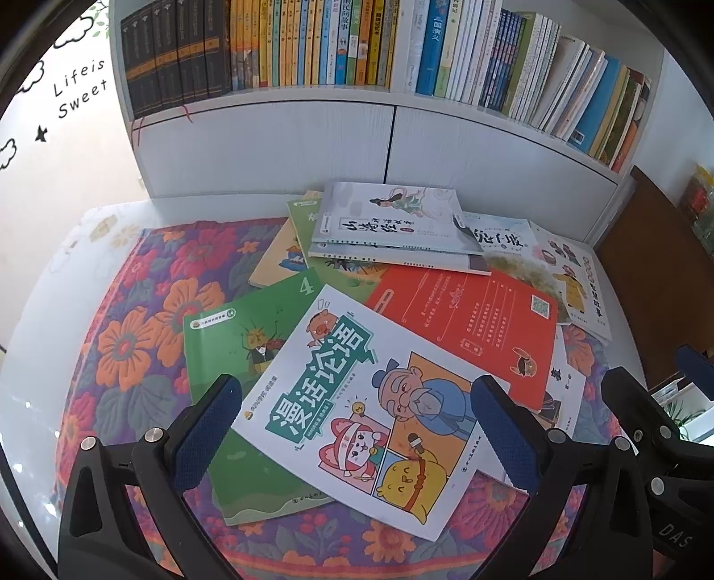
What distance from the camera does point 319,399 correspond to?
0.762ft

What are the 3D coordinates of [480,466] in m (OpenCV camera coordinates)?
(0.119, 0.160, 0.202)

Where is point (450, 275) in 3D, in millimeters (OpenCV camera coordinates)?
(118, -26, 319)

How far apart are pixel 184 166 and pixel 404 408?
0.537 m

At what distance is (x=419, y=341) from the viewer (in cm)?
26.4

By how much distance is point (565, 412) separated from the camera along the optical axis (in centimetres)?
23.0

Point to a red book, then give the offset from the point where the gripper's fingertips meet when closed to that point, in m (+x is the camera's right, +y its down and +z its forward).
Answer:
(469, 321), offset (0.127, -0.008, 0.152)

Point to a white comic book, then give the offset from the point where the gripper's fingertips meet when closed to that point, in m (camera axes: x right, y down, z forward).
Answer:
[357,402], offset (0.003, 0.058, 0.101)

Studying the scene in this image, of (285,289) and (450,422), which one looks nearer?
(450,422)

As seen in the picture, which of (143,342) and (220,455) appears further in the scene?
(143,342)

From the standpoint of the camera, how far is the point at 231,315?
0.930ft

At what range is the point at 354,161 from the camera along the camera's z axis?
1.348 ft

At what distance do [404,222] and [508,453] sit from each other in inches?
13.52

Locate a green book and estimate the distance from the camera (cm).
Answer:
(223, 339), 26.7 cm

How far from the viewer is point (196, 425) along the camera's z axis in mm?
71

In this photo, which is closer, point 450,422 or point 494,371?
point 450,422

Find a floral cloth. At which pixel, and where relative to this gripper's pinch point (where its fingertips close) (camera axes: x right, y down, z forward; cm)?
[134,312], offset (-29.2, -1.4, 14.8)

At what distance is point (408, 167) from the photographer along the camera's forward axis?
16.21 inches

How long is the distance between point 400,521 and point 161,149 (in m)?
0.653

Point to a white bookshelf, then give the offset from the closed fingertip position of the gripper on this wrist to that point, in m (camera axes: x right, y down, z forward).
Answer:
[268,103], offset (-0.131, -0.332, 0.197)

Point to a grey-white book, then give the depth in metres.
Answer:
(388,219), 0.378 metres

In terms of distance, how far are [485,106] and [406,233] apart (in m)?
0.285

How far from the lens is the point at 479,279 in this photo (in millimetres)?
318
